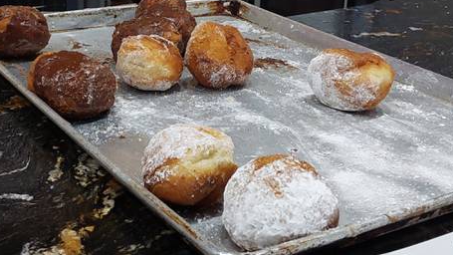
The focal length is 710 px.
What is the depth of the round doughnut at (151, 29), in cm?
123.1
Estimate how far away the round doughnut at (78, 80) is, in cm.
97.9
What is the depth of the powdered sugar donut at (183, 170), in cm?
75.6
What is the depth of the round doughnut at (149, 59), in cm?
109.9
